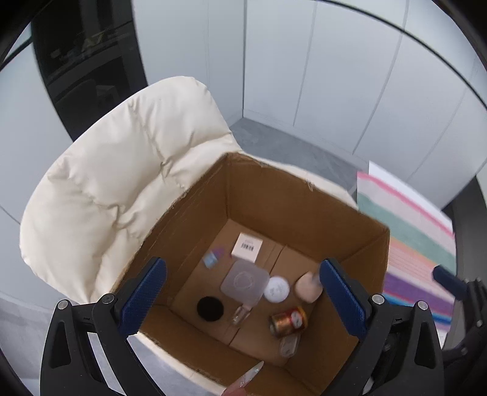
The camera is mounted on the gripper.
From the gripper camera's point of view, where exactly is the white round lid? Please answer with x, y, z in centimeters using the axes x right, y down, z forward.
(7.0, 17.0, 35.4)
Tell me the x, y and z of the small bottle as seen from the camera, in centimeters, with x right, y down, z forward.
(-6.5, 11.6, 40.7)
